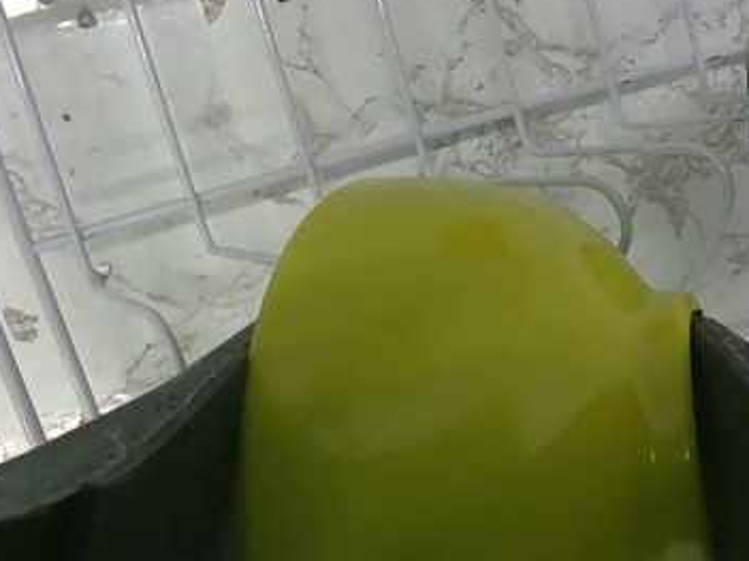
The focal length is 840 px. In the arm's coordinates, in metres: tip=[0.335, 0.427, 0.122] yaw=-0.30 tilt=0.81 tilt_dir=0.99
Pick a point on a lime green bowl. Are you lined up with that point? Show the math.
Lime green bowl: at (474, 517)
Where the gripper would land if lowered vertically: (487, 342)
Error right in the image ≈ -0.011 m
Error up in the image ≈ -0.017 m
Image right, in the arm's axes = (cos(yaw), sin(yaw)) = (cos(-0.30), sin(-0.30)) = (0.955, -0.296)
Image up, in the arm's axes = (-sin(yaw), cos(yaw)) = (0.296, 0.955)
Move = error right × image right + error up × image up = -0.011 × (0.955, -0.296) + (-0.017) × (0.296, 0.955) = (-0.016, -0.013) m
Goal = tip + move = (0.335, 0.427) + (-0.016, -0.013) = (0.319, 0.414) m
Length of the move = √((-0.016)² + (-0.013)²) = 0.021 m
Lined up (within 0.02 m)? 0.021 ≥ 0.02, so no
